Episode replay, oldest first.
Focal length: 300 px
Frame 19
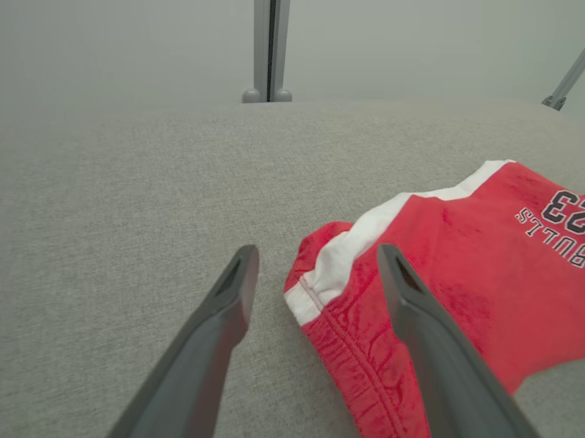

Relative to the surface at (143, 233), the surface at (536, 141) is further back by 17.6 cm.
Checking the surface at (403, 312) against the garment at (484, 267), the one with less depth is the surface at (403, 312).
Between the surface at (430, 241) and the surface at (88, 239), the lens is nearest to the surface at (430, 241).
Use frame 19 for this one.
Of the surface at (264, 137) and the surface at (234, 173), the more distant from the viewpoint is the surface at (264, 137).
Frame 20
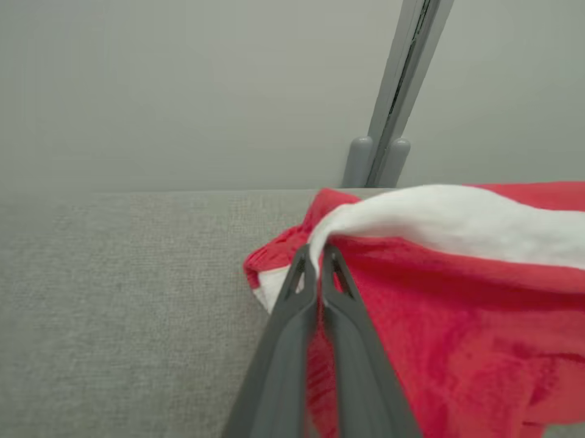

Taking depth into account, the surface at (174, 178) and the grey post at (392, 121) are 41.1 cm apart.
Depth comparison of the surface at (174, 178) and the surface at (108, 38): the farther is the surface at (174, 178).
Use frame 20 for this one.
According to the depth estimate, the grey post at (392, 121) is 52.6 cm from the camera.
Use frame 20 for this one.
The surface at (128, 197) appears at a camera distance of 22.1 cm.
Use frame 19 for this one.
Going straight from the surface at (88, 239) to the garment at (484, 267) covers 24.2 cm.
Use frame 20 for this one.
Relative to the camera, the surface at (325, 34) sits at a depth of 41.8 cm.
